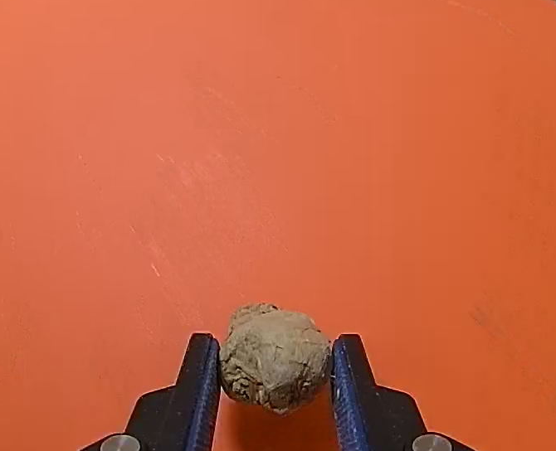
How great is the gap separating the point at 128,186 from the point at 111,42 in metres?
0.077

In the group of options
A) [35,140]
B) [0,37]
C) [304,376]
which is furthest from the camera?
[0,37]

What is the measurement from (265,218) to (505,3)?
5.55 inches

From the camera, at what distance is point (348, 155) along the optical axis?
160mm

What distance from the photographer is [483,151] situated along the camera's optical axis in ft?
0.512

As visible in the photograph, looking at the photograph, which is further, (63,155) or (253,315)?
(63,155)

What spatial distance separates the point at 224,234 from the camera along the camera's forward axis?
152 mm

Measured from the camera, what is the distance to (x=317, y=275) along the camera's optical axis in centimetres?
14.3

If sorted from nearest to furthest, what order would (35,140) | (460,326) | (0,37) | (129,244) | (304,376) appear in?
(304,376) → (460,326) → (129,244) → (35,140) → (0,37)

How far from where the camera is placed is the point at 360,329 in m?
0.135

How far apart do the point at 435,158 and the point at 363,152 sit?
23mm

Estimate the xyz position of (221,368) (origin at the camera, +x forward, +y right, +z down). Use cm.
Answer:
(11.4, -1.3, 3.3)

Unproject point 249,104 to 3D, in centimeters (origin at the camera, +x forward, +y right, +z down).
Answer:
(17.4, -1.0, -4.2)

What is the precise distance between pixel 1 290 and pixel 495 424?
15.6cm

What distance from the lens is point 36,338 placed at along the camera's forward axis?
0.467ft

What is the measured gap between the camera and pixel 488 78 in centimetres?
17.0

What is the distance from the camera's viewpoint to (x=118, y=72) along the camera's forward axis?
0.190m

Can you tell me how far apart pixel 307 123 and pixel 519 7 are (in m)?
0.112

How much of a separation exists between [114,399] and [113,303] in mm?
29

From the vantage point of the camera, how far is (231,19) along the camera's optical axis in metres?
0.196

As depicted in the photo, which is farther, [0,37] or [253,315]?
[0,37]

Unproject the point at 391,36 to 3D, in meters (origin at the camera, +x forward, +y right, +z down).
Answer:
(0.183, 0.043, -0.072)

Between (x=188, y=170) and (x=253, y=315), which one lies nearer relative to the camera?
(x=253, y=315)
